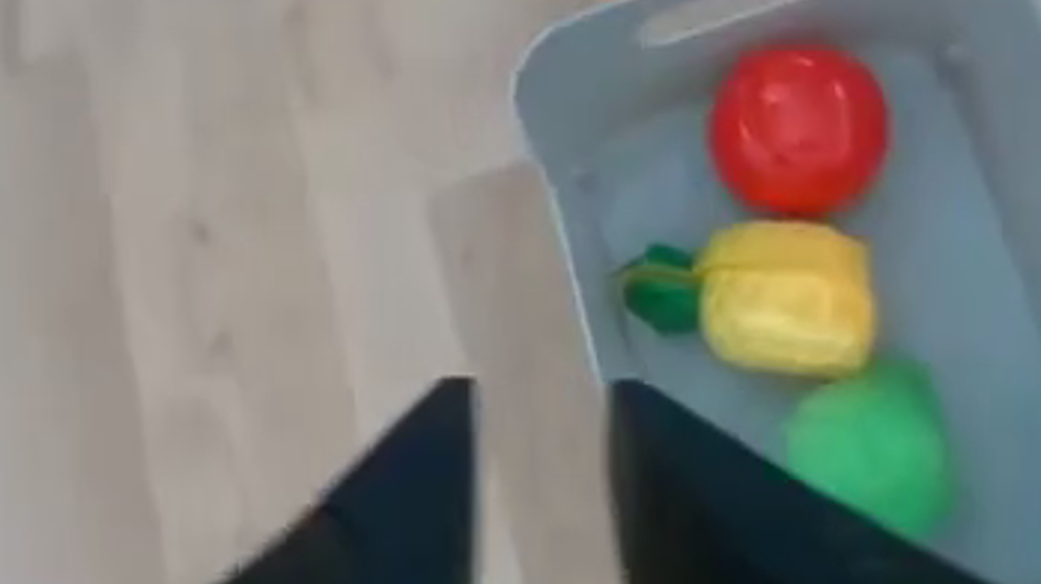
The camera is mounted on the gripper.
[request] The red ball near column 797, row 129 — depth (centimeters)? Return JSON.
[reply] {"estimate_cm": 28.5}
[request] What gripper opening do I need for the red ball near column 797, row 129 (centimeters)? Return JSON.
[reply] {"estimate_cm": 5.2}
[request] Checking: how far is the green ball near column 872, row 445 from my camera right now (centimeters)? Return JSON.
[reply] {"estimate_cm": 25.8}
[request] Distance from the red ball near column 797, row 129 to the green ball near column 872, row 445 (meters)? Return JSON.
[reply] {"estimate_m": 0.093}
